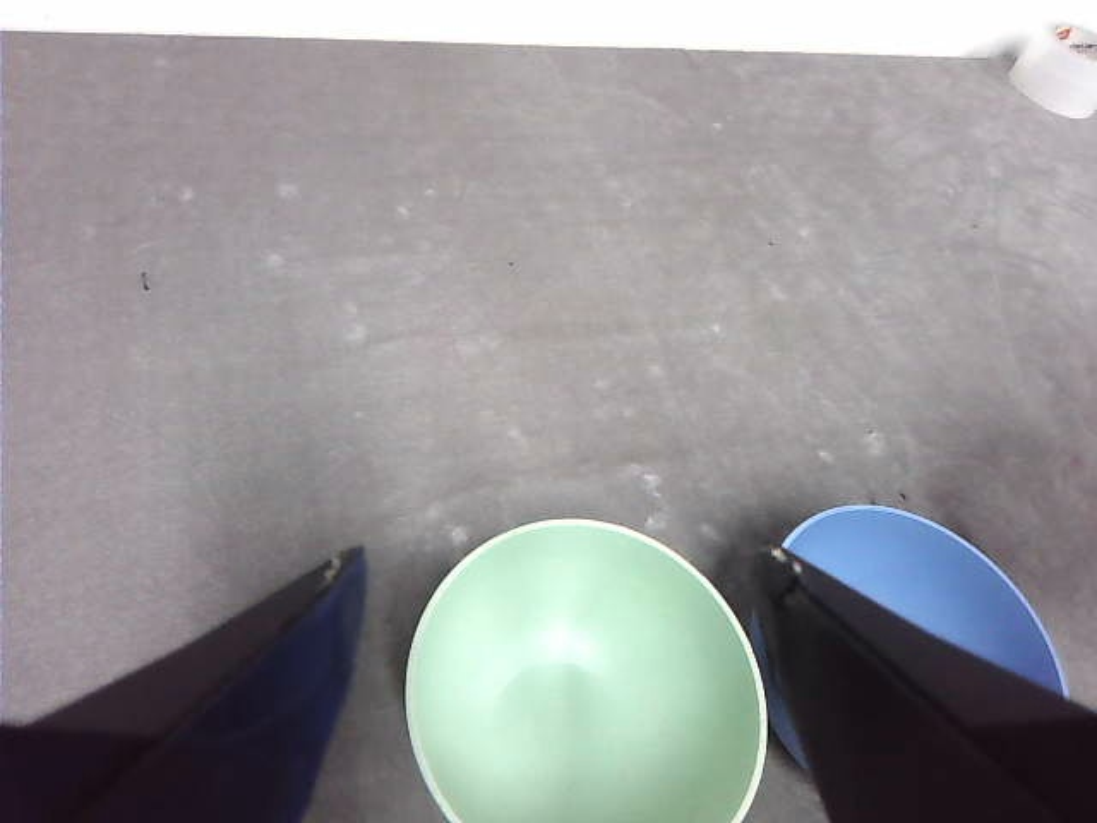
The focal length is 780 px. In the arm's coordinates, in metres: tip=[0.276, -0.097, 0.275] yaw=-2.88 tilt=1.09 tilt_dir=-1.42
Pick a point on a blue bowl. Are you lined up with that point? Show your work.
Blue bowl: pixel (935, 592)
Going straight down, the gripper lands: below the picture
Offset right in the picture ≈ 0.251 m
Offset up in the picture ≈ 0.137 m
Picture right, in the arm's axes = (cos(yaw), sin(yaw)) = (cos(-2.88), sin(-2.88)) = (-0.966, -0.259)
Picture up, in the arm's axes = (-sin(yaw), cos(yaw)) = (0.259, -0.966)
Move = offset right × picture right + offset up × picture up = 0.251 × (-0.966, -0.259) + 0.137 × (0.259, -0.966) = (-0.207, -0.197) m
Goal = tip + move = (0.276, -0.097) + (-0.207, -0.197) = (0.069, -0.294) m
Length of the move = √((-0.207)² + (-0.197)²) = 0.286 m
Lined up (within 0.02 m)? 0.286 ≥ 0.02, so no
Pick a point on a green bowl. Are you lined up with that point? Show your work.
Green bowl: pixel (587, 681)
Going straight down, the gripper lands: below the picture
Offset right in the picture ≈ 0.063 m
Offset up in the picture ≈ 0.086 m
Picture right, in the arm's axes = (cos(yaw), sin(yaw)) = (cos(-2.88), sin(-2.88)) = (-0.966, -0.259)
Picture up, in the arm's axes = (-sin(yaw), cos(yaw)) = (0.259, -0.966)
Move = offset right × picture right + offset up × picture up = 0.063 × (-0.966, -0.259) + 0.086 × (0.259, -0.966) = (-0.039, -0.099) m
Goal = tip + move = (0.276, -0.097) + (-0.039, -0.099) = (0.237, -0.196) m
Length of the move = √((-0.039)² + (-0.099)²) = 0.106 m
Lined up (within 0.02 m)? 0.106 ≥ 0.02, so no
